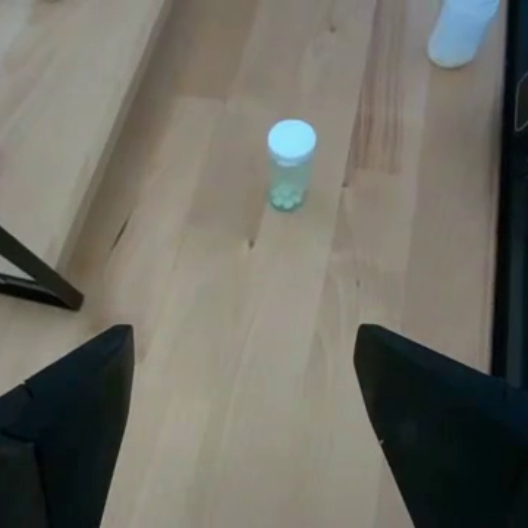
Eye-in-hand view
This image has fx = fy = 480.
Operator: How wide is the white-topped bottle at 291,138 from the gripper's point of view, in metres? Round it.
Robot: 0.02 m.
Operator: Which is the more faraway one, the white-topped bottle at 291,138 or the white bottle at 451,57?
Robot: The white bottle.
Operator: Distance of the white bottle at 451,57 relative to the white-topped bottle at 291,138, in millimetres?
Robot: 170 mm.
